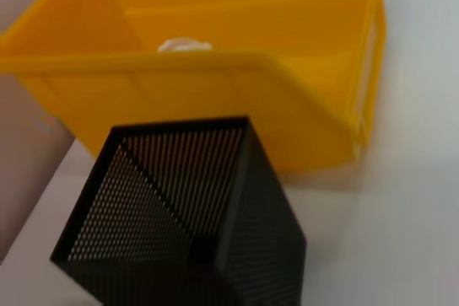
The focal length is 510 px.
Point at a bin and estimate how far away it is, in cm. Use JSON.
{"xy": [182, 219], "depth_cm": 29.9}
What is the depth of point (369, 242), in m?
0.290
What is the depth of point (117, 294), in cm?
21.4
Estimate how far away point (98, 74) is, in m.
0.294
